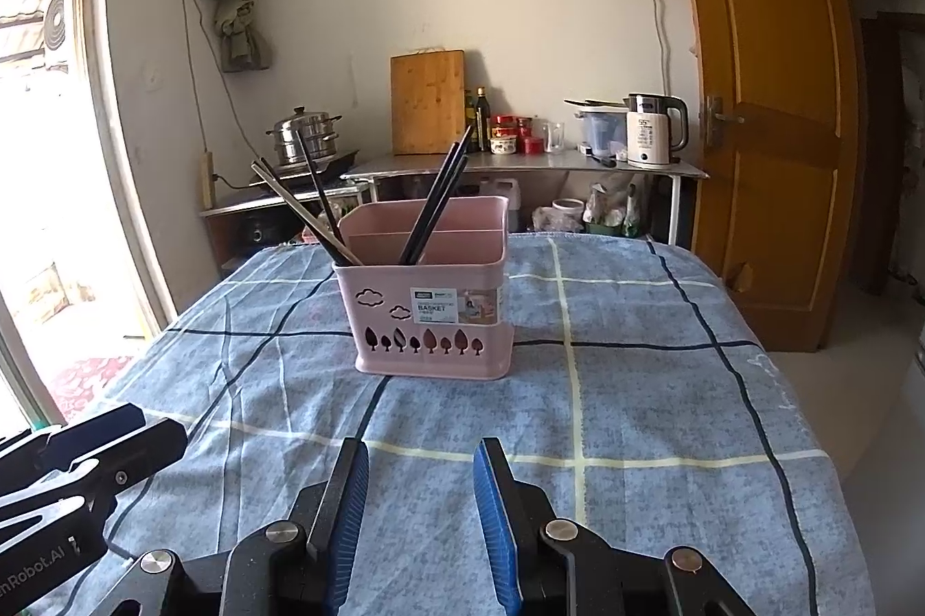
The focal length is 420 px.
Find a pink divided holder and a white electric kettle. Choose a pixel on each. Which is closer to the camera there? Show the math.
Pink divided holder: pixel (460, 338), depth ~ 36.5 cm
White electric kettle: pixel (651, 146), depth ~ 103.7 cm
Depths: 36.5 < 103.7
Answer: pink divided holder
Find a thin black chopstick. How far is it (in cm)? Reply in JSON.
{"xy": [330, 217], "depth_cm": 36.3}
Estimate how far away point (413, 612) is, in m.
0.202
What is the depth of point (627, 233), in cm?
146.5
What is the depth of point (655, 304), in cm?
42.8
